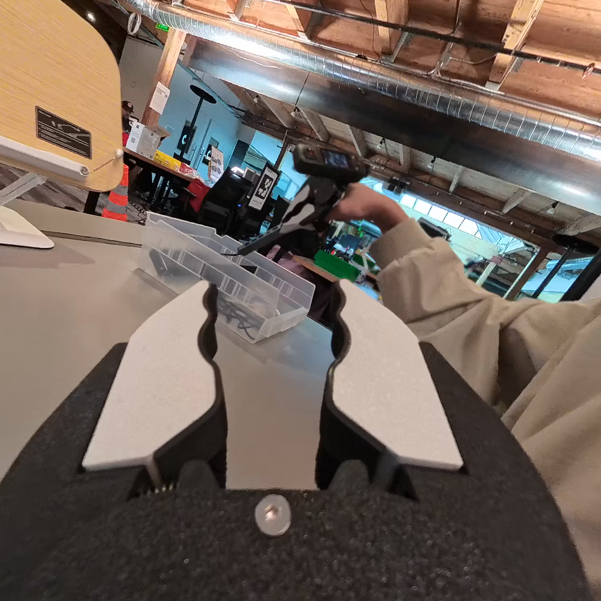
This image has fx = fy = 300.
Prompt: Between the spot at [170, 263] and the spot at [407, 235], how far is it, in m?
Response: 0.40 m.

Prompt: Between the spot at [279, 327] and the spot at [367, 106], how far is it, in m?
Response: 4.55 m.

Prompt: Between the spot at [563, 175] and the spot at [315, 318], how far is it, in m?
Response: 3.28 m.

Prompt: Estimate how far from the lens the spot at [367, 106] is. Answer in m.
Response: 4.12 m.

Prompt: Depth reading at the spot at [407, 235], in m?
Response: 0.51 m.

Prompt: distance from camera to the spot at [315, 318], in m?
Response: 2.53 m.

Prompt: Is distance camera to the spot at [563, 175] smaller than 2 m?
Response: No.

Prompt: The spot at [574, 47] is it farther from camera than the spot at [170, 263]?
Response: Yes.

